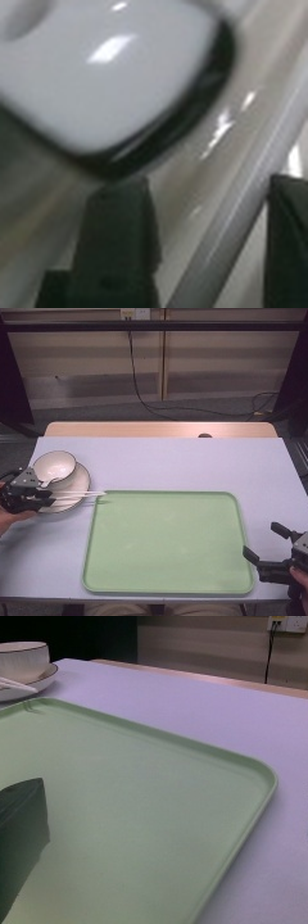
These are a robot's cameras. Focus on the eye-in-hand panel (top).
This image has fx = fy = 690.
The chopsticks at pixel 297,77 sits 14.6 cm from the camera.
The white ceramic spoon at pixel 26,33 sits 6.3 cm from the camera.
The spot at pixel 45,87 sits 5.8 cm from the camera.
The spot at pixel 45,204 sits 14.4 cm from the camera.
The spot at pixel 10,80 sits 6.1 cm from the camera.
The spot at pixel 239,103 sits 14.8 cm from the camera.
